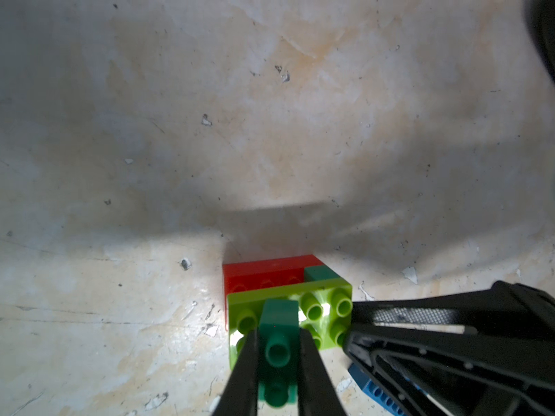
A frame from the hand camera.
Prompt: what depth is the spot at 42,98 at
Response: 0.116 m

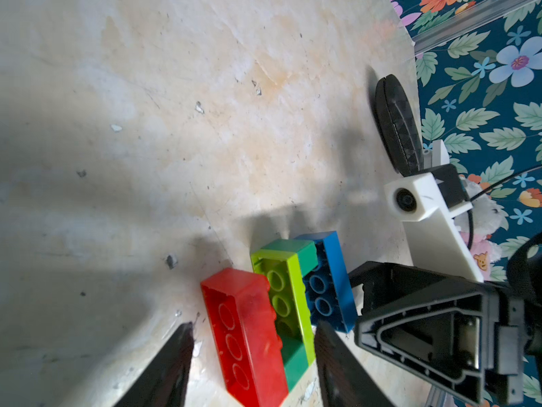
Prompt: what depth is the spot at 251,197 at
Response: 0.153 m

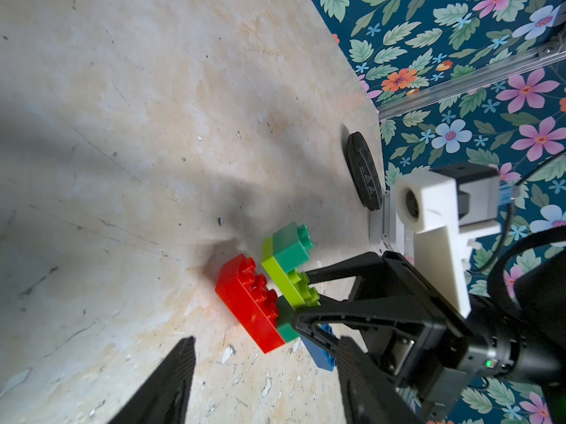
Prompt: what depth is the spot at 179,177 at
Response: 0.165 m

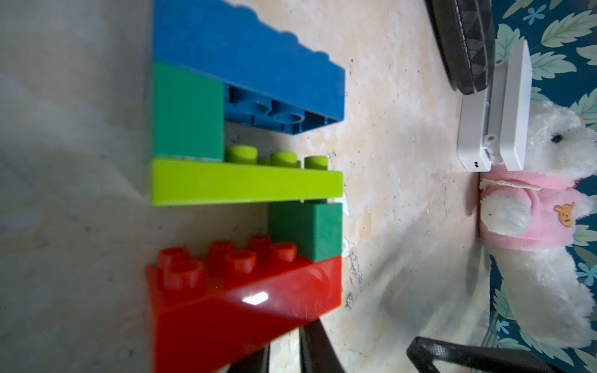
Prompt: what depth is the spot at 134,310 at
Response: 0.068 m

